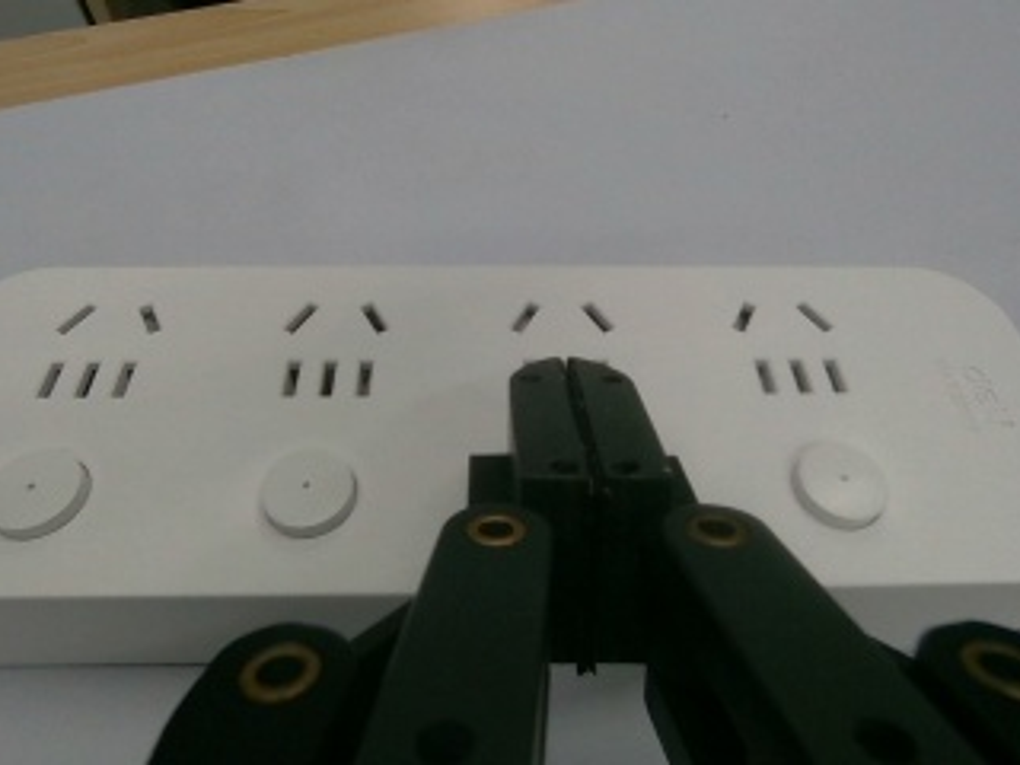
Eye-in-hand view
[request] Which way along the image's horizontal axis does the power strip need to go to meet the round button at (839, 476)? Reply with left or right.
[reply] right
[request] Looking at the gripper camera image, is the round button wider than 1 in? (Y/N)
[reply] N
